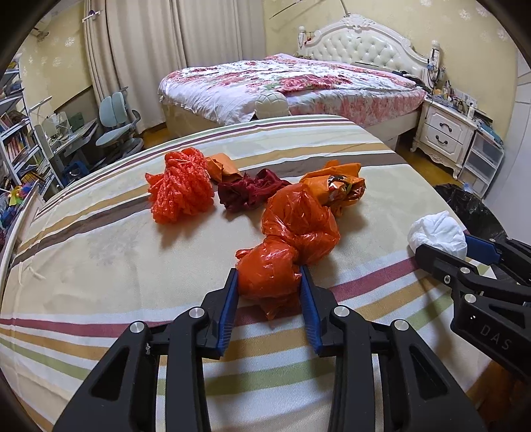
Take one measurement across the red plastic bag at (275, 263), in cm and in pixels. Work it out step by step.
Actual span ≈ 6.6 cm
Opposite edges: (252, 299), (316, 200)
Apparent span = √((316 - 252)² + (299 - 200)²) = 118 px
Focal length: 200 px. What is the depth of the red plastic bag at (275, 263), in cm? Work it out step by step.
Distance from the camera = focal length · actual span / apparent span = 200 · 6.6 / 118 = 11.2 cm
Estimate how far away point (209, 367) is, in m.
0.09
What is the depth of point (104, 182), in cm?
25.3
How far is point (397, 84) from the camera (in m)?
0.95
